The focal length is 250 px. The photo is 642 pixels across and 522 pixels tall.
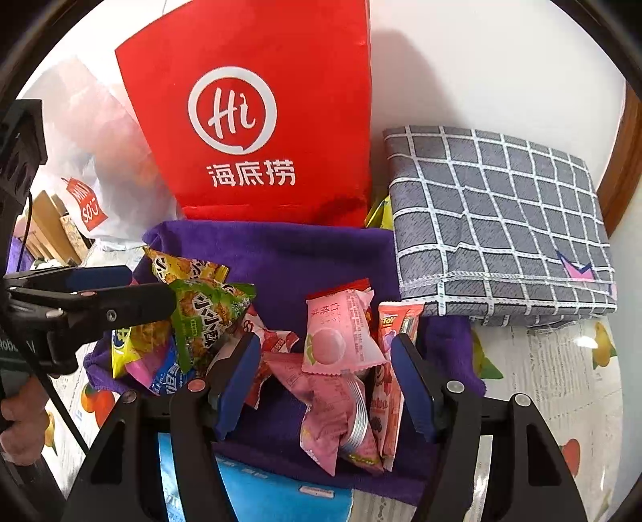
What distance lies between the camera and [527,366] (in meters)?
0.17

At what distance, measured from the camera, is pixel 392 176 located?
0.23 meters

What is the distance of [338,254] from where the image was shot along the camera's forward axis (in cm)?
24.0

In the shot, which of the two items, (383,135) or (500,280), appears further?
(383,135)

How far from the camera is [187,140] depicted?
0.18m

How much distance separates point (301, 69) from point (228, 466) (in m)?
0.26

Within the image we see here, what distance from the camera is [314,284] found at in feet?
0.77

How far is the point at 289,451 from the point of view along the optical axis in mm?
144

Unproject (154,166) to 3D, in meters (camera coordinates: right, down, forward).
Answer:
(-0.220, -0.136, 0.239)

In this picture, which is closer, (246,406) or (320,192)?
(246,406)

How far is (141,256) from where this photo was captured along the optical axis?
11.21 inches

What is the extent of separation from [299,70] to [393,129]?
0.17 m

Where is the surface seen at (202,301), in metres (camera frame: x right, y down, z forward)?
(-0.089, 0.020, 0.162)

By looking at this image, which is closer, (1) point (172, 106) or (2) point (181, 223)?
(1) point (172, 106)

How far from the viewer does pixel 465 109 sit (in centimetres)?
22.5

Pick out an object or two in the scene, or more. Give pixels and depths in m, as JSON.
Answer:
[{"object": "pink peach candy packet", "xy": [341, 333], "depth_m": 0.158}, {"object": "red-orange stick pack", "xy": [383, 391], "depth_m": 0.145}]

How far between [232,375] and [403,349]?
7.1 cm

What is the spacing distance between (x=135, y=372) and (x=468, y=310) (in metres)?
0.27
